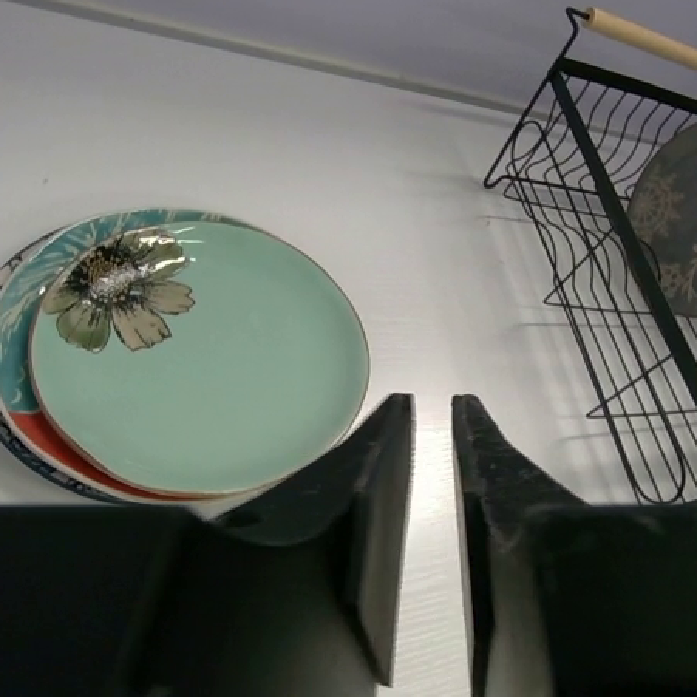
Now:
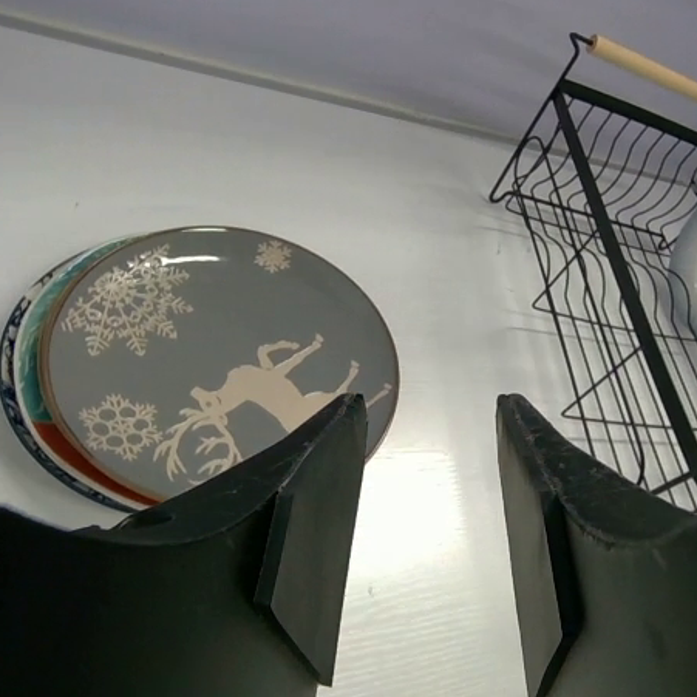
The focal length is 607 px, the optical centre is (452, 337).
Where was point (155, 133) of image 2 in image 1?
[129, 109]
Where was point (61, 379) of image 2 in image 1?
[38, 375]
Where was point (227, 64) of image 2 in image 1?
[204, 32]
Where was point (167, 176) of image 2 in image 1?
[144, 155]
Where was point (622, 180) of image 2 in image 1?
[622, 147]
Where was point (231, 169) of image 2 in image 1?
[210, 145]
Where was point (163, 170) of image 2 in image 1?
[139, 148]
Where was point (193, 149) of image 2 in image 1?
[170, 125]
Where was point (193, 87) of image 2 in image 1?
[168, 58]
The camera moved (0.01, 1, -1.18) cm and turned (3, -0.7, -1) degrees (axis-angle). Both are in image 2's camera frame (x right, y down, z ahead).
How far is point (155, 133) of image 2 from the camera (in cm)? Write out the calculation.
Same point in image 1: (129, 109)
Lens distortion: small
Corrected for the turn = (129, 109) rotated by (-3, 0.7, 1) degrees = (148, 141)
Parallax in y = 141 - 133 = 8 px, too small to triangulate
Estimated depth ~ 51.5 cm
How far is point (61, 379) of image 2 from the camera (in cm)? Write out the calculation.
Same point in image 1: (38, 375)
Lens distortion: small
Corrected for the turn = (38, 375) rotated by (-3, 0.7, 1) degrees = (46, 399)
Parallax in y = 399 - 379 = 20 px
Pixels from centre = 399 - 337 = 62 px
Depth = (focal length * move down - pixels from centre * move ahead) / parallax = (607 * 1 - 62 * (-1.18)) / 20 = (607 - (-73.16)) / 20 = 680.16 / 20 = 34.0 cm
